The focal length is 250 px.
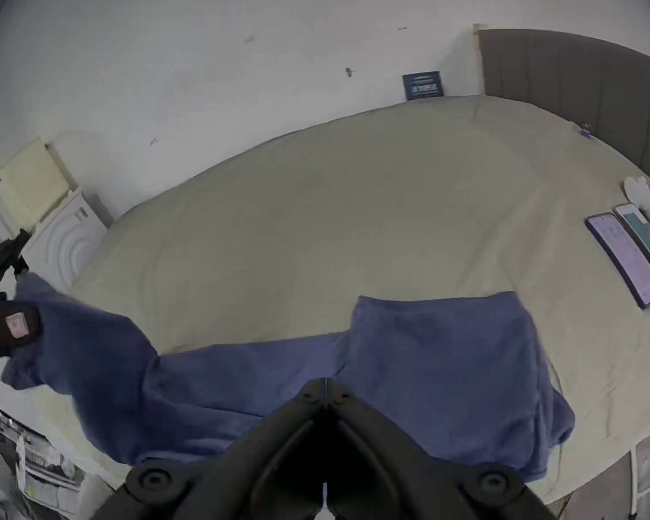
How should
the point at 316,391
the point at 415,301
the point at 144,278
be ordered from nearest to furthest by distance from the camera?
the point at 316,391
the point at 415,301
the point at 144,278

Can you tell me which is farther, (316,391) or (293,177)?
(293,177)

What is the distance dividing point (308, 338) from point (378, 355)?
0.080m

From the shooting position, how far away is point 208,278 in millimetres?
385

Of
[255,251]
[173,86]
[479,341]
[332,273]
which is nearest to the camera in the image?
[479,341]

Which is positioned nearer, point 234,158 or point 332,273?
point 332,273

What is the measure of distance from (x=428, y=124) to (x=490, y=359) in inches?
25.17

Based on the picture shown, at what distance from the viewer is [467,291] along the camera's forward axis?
23.1 centimetres

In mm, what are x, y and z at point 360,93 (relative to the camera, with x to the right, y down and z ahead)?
(148, -715, 898)

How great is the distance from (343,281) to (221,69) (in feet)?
3.542

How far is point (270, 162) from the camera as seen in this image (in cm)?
71.4

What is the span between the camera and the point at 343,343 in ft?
0.780

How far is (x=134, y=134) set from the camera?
91.5cm

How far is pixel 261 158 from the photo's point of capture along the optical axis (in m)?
0.797

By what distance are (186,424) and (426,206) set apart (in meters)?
0.409

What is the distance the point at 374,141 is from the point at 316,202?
29.1cm

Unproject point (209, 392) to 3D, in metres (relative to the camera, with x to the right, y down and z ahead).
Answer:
(-0.120, 0.135, 0.213)

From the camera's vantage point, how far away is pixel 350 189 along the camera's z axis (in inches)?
17.34

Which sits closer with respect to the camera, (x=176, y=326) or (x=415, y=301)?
(x=415, y=301)

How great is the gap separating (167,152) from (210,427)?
1283 millimetres

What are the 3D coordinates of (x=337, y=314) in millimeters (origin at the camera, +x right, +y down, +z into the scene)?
(13, 60, 267)

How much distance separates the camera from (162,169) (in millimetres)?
1060

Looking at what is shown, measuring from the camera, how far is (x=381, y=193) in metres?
0.401
